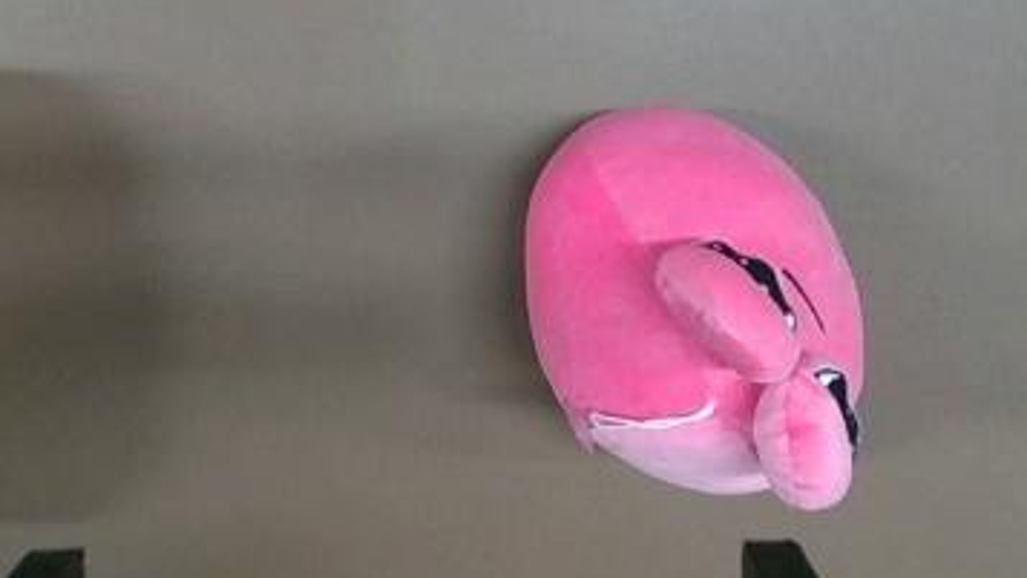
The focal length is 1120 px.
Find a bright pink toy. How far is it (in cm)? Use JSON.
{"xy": [691, 283], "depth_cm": 40.6}
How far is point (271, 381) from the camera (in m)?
0.618
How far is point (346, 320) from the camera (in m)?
0.612
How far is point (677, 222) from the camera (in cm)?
46.5
